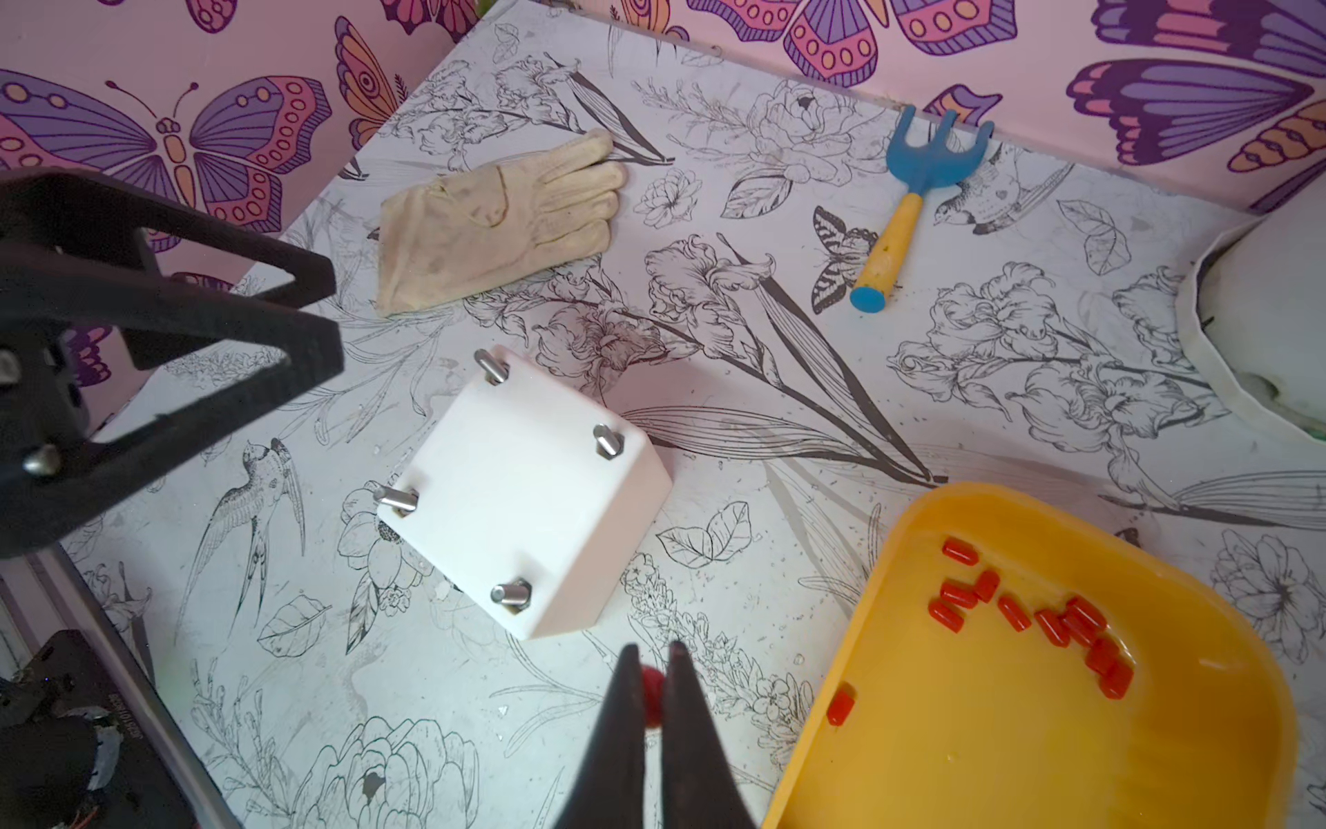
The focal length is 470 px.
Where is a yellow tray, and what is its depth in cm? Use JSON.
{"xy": [1004, 753], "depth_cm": 25.4}
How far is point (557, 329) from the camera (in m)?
0.399
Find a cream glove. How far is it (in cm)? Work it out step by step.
Location: (501, 215)
Opposite edges: (379, 259), (623, 185)
Size in pixels = sqrt((623 - 379)**2 + (259 - 185)**2) = 255 px
Physical size ~ 24.0 cm
Depth = focal length * physical size / size in pixels = 470 * 24.0 / 255 = 44.2 cm
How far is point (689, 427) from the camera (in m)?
0.349
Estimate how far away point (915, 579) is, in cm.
28.7
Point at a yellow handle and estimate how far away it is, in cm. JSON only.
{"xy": [904, 208], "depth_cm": 36.2}
